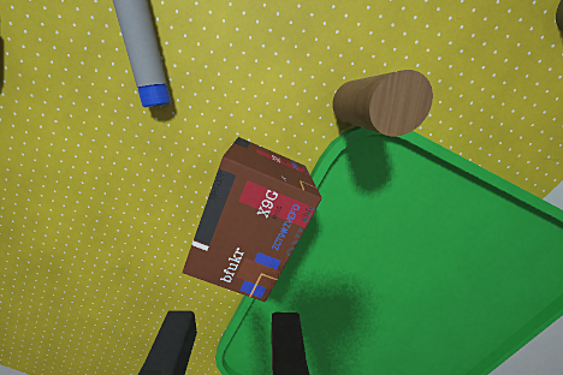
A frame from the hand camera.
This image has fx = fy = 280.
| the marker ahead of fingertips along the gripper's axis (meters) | 0.112 |
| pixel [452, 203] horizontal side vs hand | right |
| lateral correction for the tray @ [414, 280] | right |
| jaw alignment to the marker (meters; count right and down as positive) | [-0.061, -0.104] |
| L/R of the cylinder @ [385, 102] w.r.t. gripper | right |
